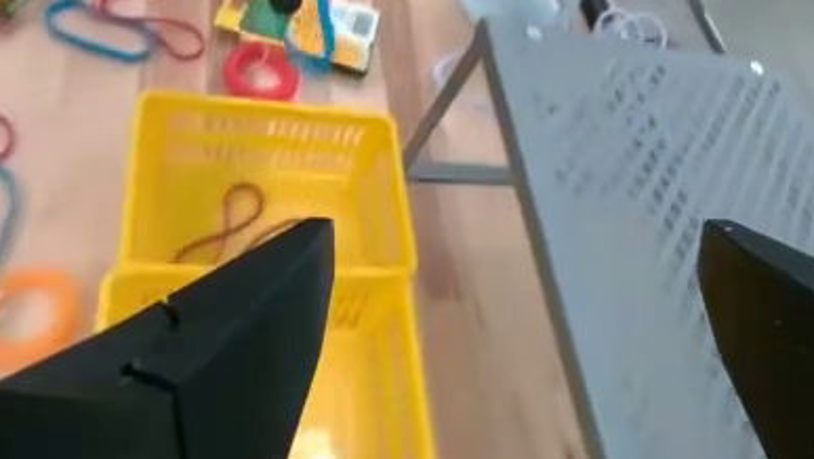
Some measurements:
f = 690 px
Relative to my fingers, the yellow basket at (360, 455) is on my left.
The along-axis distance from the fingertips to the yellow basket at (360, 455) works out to 0.18m.
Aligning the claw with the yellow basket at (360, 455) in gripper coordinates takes 0.06m left and 0.23m down.
